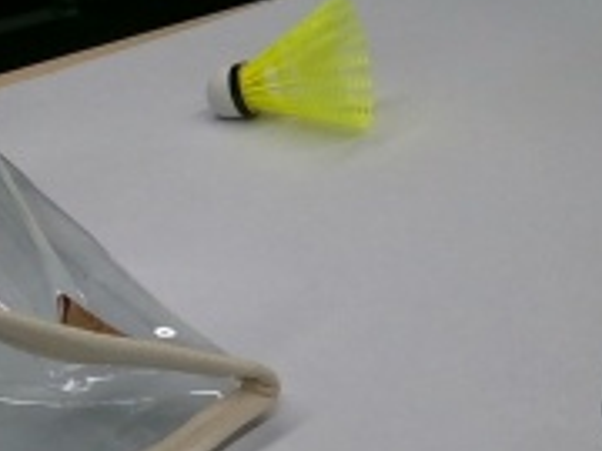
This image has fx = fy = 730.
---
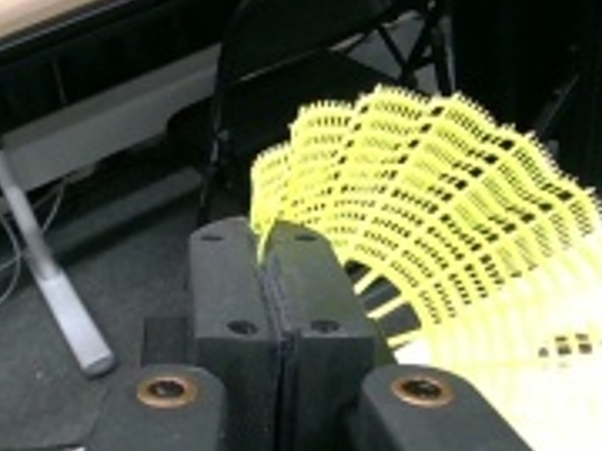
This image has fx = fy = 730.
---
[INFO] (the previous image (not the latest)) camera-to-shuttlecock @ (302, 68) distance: 0.355 meters
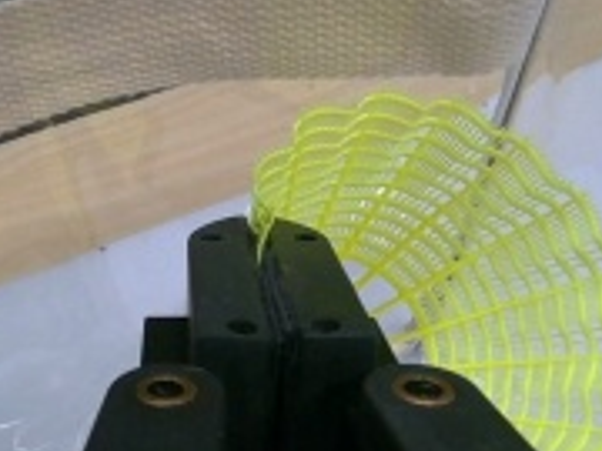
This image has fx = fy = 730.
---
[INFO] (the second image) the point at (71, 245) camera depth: 1.826 meters
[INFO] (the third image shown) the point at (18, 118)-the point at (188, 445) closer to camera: the point at (188, 445)
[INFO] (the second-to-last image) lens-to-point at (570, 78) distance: 1.498 meters
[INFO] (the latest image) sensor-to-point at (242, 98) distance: 0.386 meters
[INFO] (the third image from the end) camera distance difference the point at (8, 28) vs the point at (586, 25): 0.896 meters
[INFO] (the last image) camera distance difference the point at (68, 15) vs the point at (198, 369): 0.052 meters
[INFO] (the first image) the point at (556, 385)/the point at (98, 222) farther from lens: the point at (98, 222)
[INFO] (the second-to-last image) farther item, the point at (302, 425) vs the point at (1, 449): the point at (1, 449)
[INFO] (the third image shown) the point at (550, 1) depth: 0.143 meters
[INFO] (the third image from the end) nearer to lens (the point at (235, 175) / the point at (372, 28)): the point at (235, 175)
